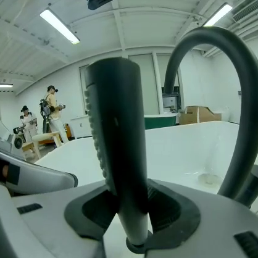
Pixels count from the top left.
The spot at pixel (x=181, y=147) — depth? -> 72.9 centimetres
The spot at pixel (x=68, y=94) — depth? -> 299.4 centimetres
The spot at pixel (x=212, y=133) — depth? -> 68.9 centimetres
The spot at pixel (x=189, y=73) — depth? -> 257.3 centimetres
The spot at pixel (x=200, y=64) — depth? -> 244.1 centimetres
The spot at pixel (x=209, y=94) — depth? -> 261.8 centimetres
